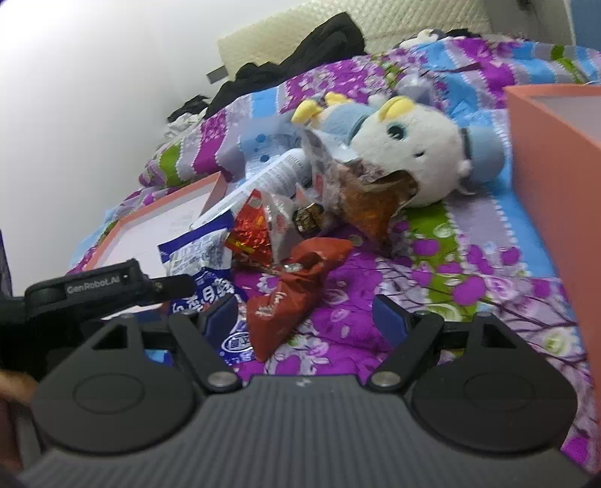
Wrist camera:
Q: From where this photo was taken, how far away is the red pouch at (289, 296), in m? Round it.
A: 0.22 metres
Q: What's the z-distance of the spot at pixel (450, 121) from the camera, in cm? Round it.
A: 25 centimetres
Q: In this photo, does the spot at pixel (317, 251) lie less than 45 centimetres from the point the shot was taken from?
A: yes
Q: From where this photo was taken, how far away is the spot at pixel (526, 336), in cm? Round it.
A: 13 centimetres
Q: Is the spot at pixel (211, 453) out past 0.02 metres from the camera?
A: yes
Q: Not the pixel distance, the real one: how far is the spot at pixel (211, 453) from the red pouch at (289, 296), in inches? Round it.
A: 7 inches
